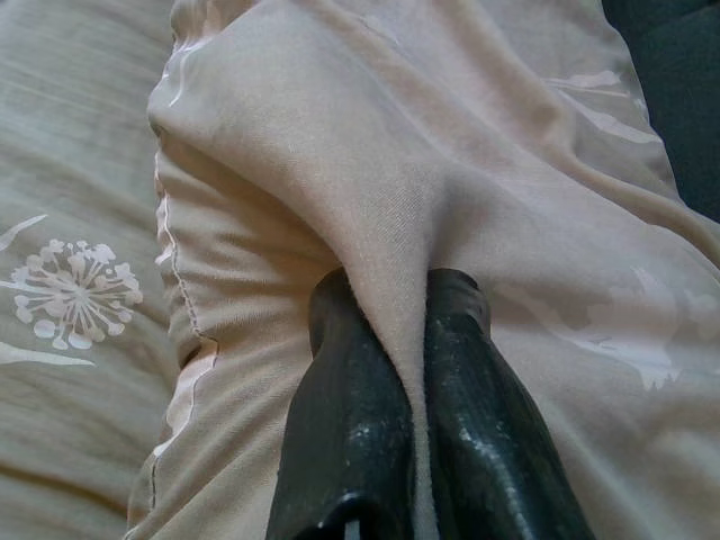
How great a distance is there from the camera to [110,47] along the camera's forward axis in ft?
1.01

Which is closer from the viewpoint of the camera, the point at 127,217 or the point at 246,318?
the point at 246,318

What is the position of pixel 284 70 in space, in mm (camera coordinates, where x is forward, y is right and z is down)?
(115, -20, -51)

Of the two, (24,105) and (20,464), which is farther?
(24,105)

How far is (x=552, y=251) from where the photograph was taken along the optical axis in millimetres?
124

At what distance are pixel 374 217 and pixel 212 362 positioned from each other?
72 millimetres

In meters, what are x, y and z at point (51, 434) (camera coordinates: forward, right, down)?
(0.206, -0.142, 0.076)

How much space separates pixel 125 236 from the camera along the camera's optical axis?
0.25 m

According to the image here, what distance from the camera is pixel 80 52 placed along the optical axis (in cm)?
30.0

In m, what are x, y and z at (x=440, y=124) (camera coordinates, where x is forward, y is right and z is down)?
(0.148, 0.026, -0.048)

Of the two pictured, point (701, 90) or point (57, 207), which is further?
point (701, 90)

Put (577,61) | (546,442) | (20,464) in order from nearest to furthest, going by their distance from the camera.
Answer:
(546,442) → (20,464) → (577,61)

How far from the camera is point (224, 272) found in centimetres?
12.5

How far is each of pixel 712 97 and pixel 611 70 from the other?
0.09 meters

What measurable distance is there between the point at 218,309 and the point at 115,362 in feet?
0.46

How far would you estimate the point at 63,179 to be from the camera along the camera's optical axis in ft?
0.84

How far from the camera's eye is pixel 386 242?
0.07m

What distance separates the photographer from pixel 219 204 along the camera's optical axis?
13.1 centimetres

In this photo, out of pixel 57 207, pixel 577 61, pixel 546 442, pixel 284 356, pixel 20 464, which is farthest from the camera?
pixel 577 61

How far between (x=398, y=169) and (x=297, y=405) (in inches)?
1.97

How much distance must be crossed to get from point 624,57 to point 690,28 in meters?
0.09

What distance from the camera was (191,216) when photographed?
0.14 meters

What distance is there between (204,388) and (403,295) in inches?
2.99
